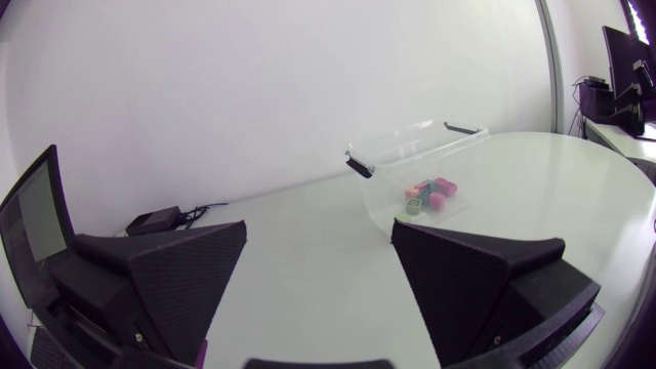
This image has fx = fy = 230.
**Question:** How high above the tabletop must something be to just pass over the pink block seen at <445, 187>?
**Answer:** 102 millimeters

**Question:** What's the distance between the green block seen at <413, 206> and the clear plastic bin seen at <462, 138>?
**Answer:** 162 millimeters

